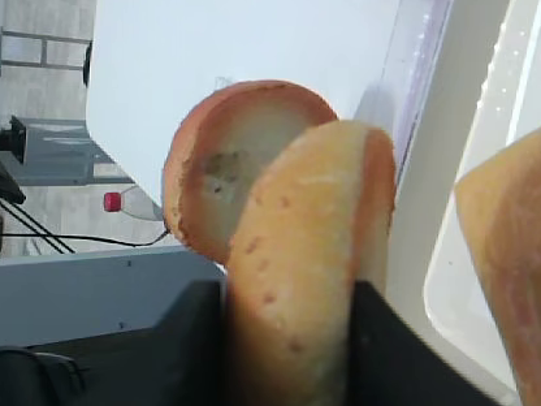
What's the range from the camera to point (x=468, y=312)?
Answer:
Roughly 27.9 cm.
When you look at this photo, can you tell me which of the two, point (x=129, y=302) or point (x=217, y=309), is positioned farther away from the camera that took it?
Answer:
Point (x=129, y=302).
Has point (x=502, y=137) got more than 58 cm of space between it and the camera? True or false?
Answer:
False.
